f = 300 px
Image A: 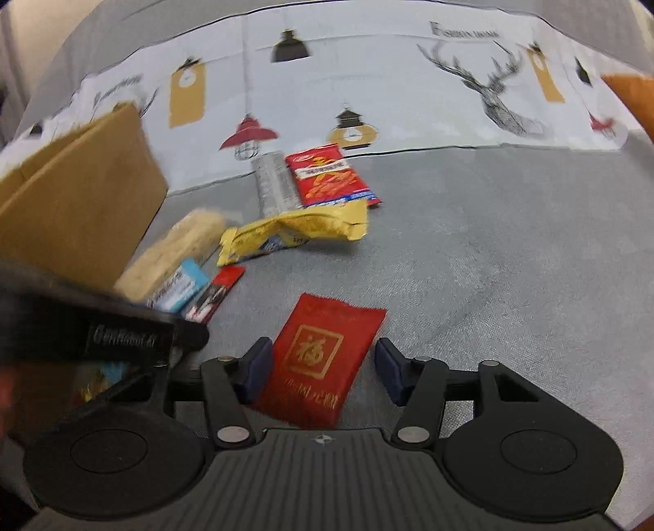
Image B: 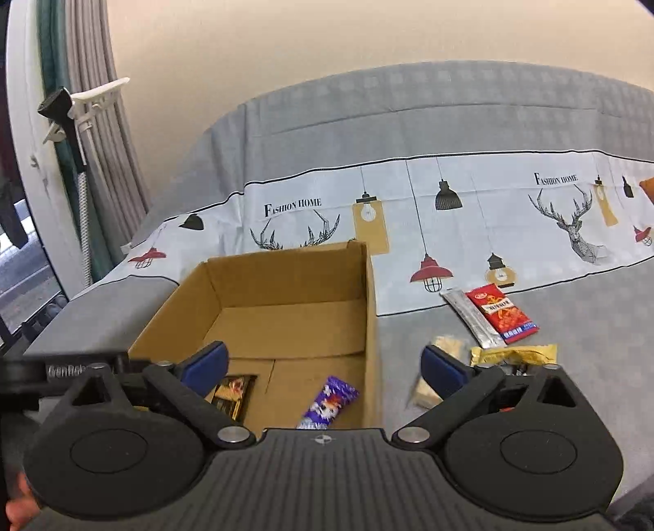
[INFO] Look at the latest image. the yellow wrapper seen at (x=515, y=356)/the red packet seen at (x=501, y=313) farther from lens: the red packet
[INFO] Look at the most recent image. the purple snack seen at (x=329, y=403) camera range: 30.9 centimeters
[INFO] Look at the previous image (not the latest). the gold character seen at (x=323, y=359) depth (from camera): 15.2 centimeters
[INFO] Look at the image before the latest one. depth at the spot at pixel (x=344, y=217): 19.6 centimeters
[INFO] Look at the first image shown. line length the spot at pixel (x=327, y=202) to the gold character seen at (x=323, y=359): 14.8 centimeters
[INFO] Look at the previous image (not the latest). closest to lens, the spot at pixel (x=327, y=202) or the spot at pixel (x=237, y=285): the spot at pixel (x=237, y=285)
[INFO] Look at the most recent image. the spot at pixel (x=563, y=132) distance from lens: 52.2 centimeters
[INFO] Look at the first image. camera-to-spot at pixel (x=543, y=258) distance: 18.5 centimeters
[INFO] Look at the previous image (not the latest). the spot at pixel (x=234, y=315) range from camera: 19.2 centimeters
